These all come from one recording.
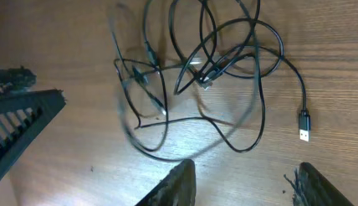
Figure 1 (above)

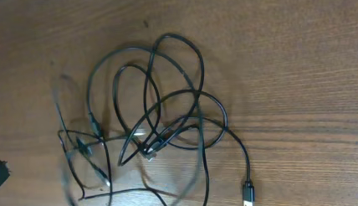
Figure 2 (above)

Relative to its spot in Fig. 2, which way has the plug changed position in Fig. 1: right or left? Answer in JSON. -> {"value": "right"}
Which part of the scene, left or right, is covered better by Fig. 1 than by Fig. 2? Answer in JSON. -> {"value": "left"}
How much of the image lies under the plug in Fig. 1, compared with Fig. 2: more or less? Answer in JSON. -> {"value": "more"}
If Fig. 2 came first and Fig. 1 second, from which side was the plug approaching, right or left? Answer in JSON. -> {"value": "left"}
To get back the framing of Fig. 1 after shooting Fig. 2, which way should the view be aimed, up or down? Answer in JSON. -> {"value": "down"}
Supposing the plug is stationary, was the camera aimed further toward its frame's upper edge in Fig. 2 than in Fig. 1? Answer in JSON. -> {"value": "yes"}
